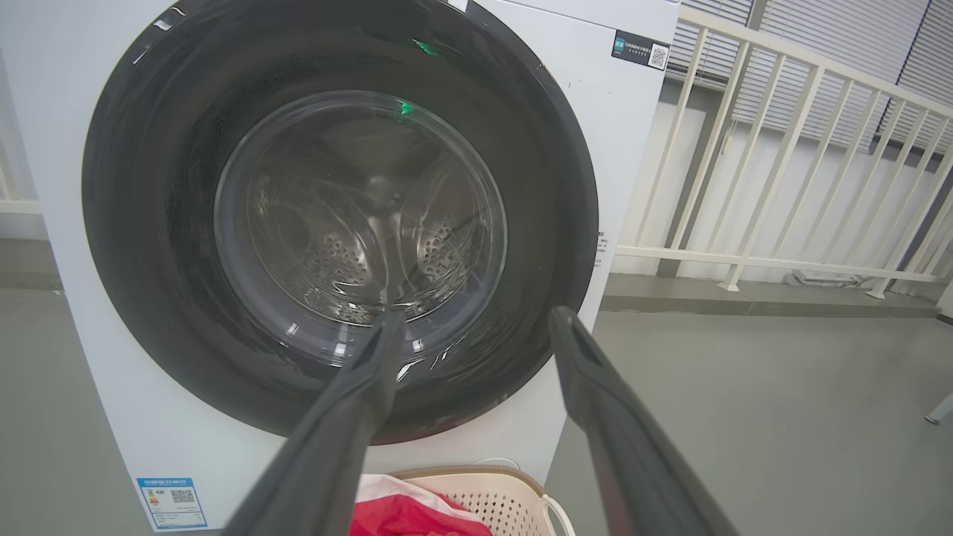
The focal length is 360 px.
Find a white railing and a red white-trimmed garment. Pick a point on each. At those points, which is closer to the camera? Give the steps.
White railing: at (838, 214), depth ~ 180.2 cm
Red white-trimmed garment: at (398, 511), depth ~ 50.3 cm
Compare the depths: 50.3 < 180.2
Closer: red white-trimmed garment
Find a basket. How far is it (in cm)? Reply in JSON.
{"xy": [497, 492], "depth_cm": 56.3}
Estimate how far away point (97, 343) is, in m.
0.377
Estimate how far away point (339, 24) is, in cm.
28.0
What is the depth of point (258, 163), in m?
0.359
